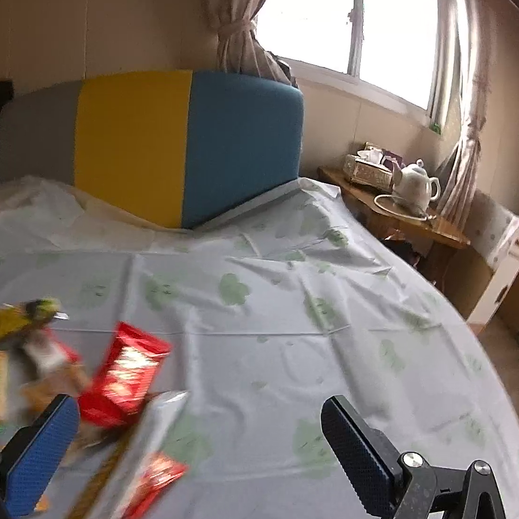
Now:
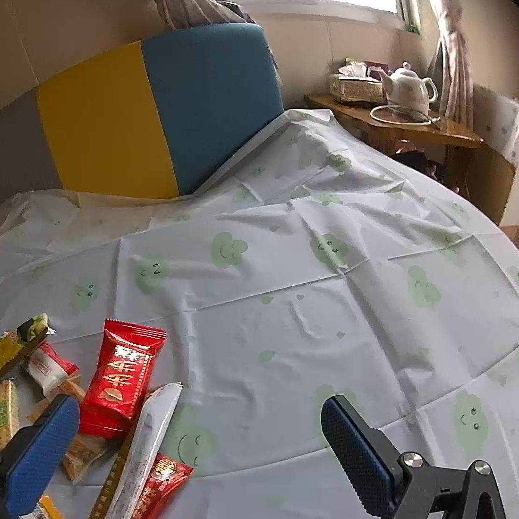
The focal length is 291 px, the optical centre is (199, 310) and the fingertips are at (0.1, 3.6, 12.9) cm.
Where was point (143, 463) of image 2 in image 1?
[143, 456]
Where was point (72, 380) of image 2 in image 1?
[75, 368]
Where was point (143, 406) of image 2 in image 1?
[147, 406]
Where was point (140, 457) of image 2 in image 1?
[140, 450]
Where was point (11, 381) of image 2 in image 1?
[4, 353]
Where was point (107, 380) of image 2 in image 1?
[113, 376]
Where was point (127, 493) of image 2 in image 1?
[123, 482]
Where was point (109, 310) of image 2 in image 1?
[116, 313]
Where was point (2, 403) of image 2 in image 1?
out of view
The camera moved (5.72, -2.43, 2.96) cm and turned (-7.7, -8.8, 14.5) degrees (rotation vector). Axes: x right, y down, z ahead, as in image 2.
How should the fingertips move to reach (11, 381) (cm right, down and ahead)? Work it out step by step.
Match in image 1: (4, 353)
Lens distortion: too large to triangulate
Depth by eye ≈ 27.5 cm
Right of the camera ≈ -21.5 cm
Down from the camera ≈ 8.1 cm
From the fingertips = (right, down, depth) - fingertips = (-21.5, 8.1, 27.5) - (0.1, 3.6, 12.9) = (-21.6, 4.5, 14.6) cm
If I closed now, would that point be between the fingertips? no
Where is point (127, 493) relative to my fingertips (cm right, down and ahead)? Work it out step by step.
Match in image 1: (123, 482)
Lens distortion: too large to triangulate
Depth by eye ≈ 17.7 cm
Right of the camera ≈ -5.2 cm
Down from the camera ≈ 13.3 cm
From the fingertips = (right, down, depth) - fingertips = (-5.2, 13.3, 17.7) - (0.1, 3.6, 12.9) = (-5.3, 9.7, 4.8) cm
If I closed now, would that point be between the fingertips? no
